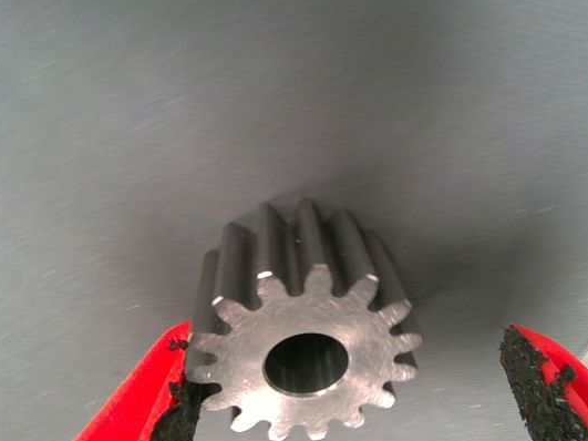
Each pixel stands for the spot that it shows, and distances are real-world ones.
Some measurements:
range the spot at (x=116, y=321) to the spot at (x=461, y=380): 3 in
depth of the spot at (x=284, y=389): 3 in
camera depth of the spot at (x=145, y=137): 3 in
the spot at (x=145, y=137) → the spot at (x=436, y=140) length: 2 in
